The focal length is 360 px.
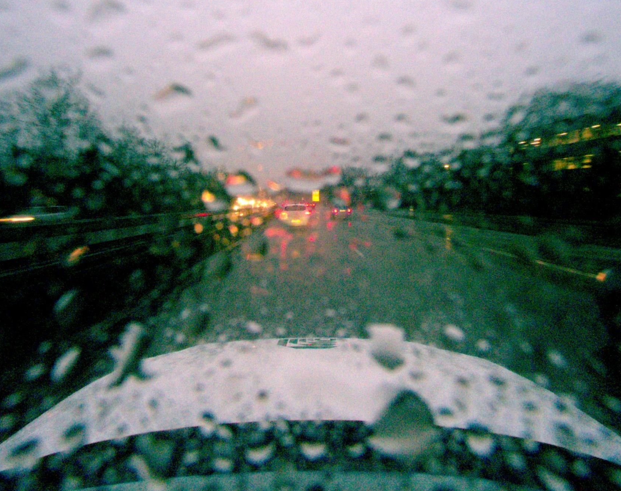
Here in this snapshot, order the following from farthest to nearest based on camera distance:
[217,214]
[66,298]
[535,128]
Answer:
1. [535,128]
2. [217,214]
3. [66,298]

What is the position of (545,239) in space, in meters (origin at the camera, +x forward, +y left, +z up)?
(13.18, -8.38, 0.27)

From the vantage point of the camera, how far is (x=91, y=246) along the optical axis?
6027 millimetres

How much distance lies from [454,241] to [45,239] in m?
24.6

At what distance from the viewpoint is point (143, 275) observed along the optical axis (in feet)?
24.0

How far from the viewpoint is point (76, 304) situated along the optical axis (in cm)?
533

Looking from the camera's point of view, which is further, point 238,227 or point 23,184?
point 23,184

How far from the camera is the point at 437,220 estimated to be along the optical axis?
25.6 metres

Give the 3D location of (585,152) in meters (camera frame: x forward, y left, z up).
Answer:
(26.85, -20.59, 6.92)

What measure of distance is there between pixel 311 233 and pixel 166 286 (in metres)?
12.9

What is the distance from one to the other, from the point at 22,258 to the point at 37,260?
44cm

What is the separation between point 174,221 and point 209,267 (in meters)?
2.20

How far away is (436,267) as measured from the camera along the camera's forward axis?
841 cm

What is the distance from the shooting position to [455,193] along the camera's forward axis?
25001 mm

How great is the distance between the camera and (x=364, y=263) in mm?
9029

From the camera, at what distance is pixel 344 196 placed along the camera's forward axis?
30.7m

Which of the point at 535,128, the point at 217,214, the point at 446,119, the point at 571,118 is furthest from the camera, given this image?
the point at 535,128

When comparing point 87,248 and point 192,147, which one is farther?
point 192,147

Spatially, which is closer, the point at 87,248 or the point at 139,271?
the point at 87,248

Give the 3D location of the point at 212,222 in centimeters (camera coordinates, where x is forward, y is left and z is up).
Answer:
(1407, 391, 92)

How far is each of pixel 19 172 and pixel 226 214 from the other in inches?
1178

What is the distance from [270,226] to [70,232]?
45.7 ft

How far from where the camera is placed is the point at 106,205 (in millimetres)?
41988
